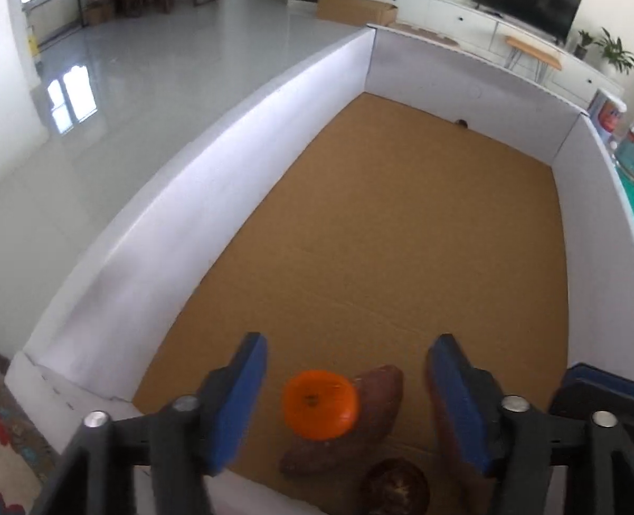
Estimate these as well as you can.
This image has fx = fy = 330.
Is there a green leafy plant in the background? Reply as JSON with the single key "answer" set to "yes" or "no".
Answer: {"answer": "yes"}
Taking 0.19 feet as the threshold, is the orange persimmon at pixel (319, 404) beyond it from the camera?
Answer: Yes.
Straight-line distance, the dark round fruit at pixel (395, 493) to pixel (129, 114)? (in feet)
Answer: Best guess: 6.6 feet.
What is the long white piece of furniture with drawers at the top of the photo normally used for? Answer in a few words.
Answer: storing household items
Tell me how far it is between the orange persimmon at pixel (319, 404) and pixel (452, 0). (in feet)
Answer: 9.8 feet
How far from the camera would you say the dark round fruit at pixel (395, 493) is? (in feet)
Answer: I'd say 0.4 feet.
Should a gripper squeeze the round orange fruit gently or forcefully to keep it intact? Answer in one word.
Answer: Gently
